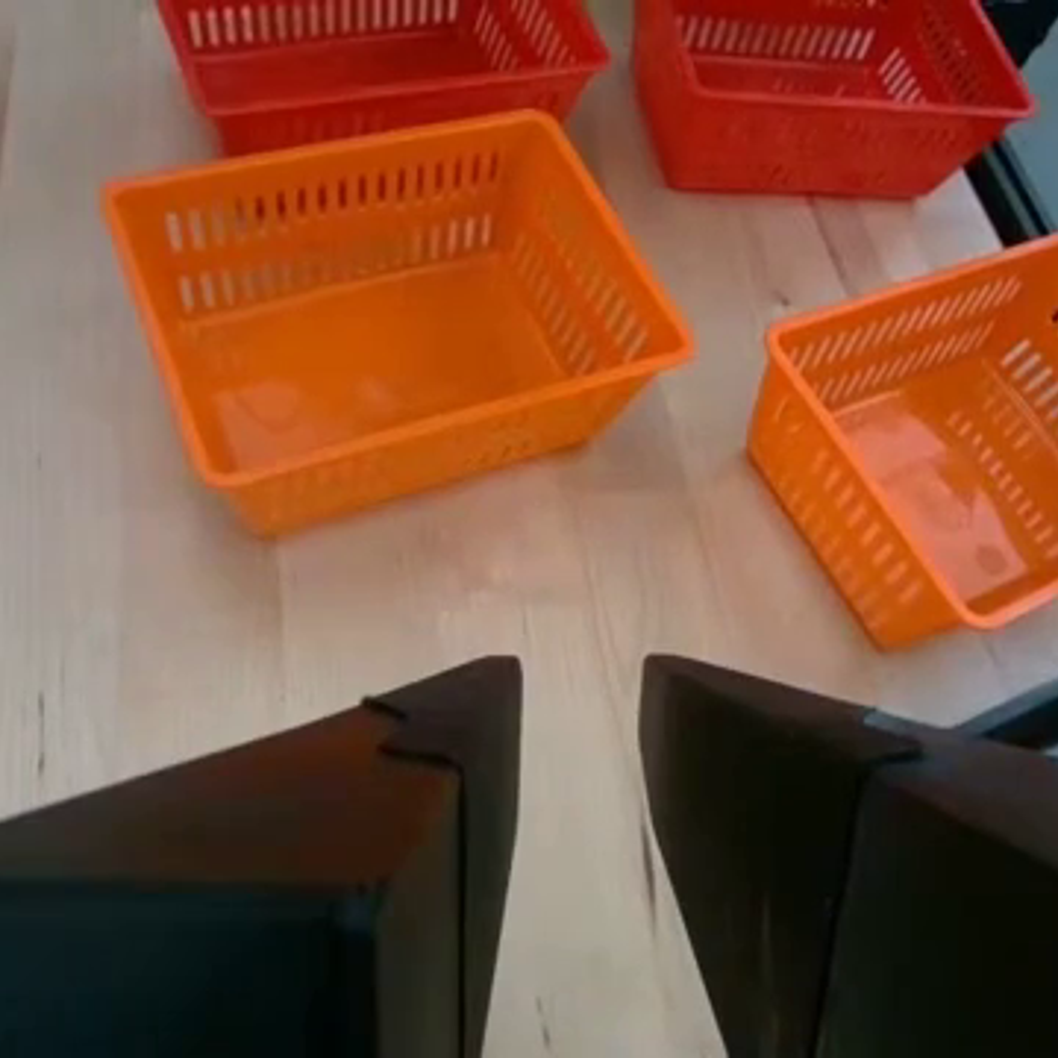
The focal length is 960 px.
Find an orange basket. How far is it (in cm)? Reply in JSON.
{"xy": [395, 318], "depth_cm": 35.2}
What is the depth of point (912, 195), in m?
0.438
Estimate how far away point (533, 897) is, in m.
0.265
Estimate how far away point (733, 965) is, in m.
0.082
